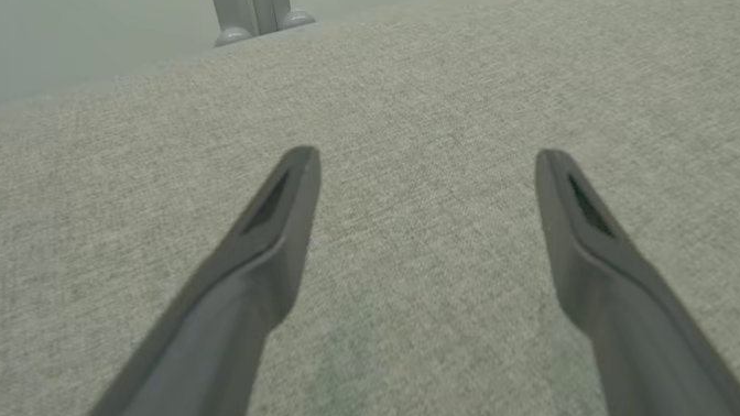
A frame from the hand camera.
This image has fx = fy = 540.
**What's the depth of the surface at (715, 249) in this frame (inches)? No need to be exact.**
5

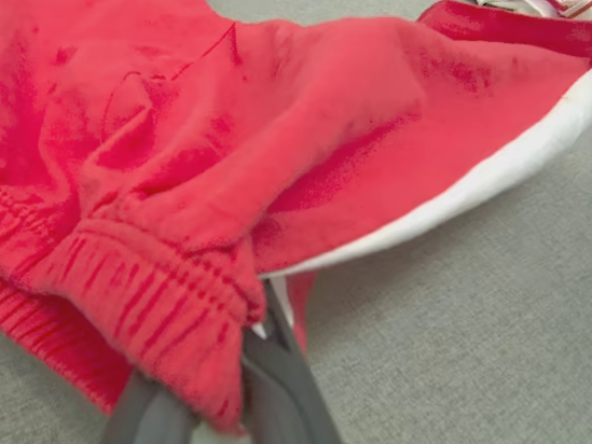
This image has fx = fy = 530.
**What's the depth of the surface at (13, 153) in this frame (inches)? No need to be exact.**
6

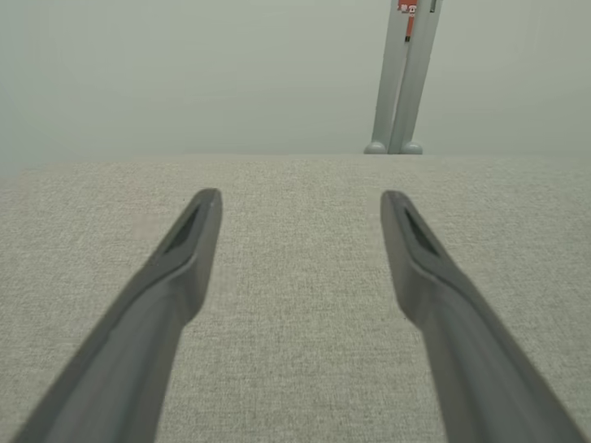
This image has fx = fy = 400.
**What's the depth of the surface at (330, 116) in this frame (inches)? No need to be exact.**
27

